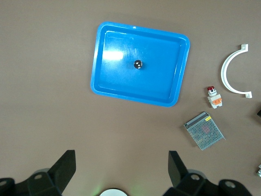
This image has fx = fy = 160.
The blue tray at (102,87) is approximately 33.5cm in width.
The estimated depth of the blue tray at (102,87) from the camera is 62.1cm.
